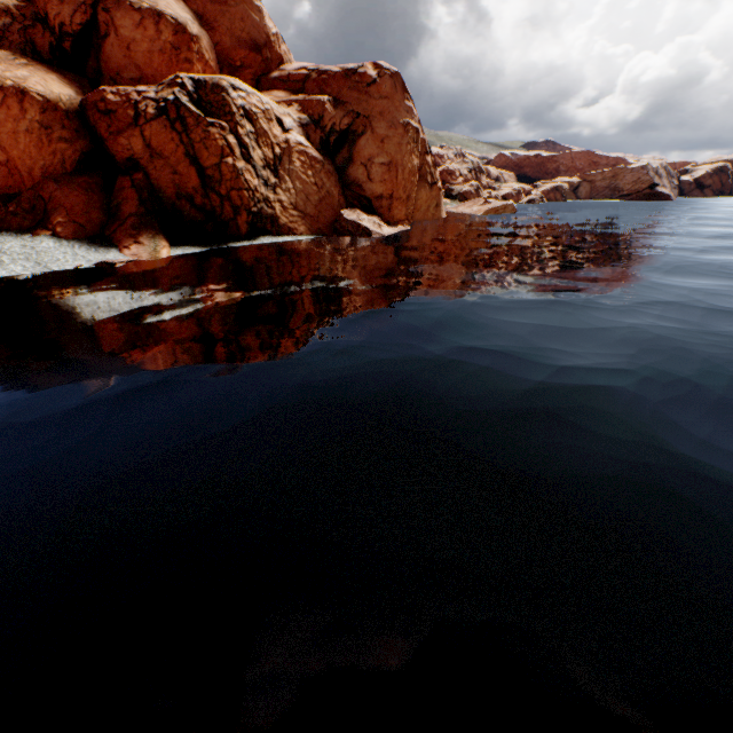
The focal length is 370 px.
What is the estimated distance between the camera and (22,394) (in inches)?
488

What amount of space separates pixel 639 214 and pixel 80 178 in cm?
7706

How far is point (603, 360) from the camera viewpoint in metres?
14.1

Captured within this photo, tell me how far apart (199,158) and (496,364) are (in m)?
38.0

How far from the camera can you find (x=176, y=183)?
37406mm

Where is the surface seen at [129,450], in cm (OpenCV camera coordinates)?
(-634, 226, 983)

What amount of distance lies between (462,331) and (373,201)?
39337mm

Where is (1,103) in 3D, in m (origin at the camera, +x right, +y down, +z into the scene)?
(-32.97, -23.76, 33.12)

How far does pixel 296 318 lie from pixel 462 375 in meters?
9.33

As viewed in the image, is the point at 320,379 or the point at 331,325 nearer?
the point at 320,379

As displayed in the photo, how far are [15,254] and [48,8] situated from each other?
95.2ft

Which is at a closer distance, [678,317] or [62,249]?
[678,317]

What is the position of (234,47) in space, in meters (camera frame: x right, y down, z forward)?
(-16.60, -40.03, 46.00)

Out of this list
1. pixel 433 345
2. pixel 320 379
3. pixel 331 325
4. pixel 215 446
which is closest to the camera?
pixel 215 446

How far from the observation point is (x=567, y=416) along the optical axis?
10938mm

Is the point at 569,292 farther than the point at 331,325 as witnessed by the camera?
Yes

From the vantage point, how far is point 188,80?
36688 mm

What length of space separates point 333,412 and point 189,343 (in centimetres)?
864

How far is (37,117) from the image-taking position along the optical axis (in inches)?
1312

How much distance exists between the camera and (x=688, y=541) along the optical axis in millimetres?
7188

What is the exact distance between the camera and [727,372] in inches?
517

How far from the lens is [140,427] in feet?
35.2

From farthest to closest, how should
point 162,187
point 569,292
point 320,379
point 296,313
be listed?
point 162,187 → point 569,292 → point 296,313 → point 320,379
